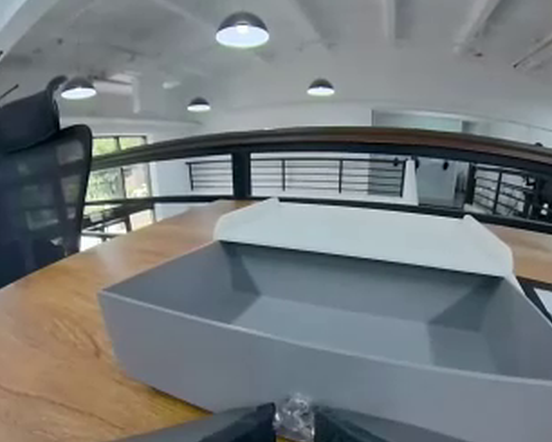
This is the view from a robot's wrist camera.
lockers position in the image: not visible
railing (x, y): (266, 148)
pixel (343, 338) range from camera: 0.185 m
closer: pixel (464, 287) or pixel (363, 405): pixel (363, 405)
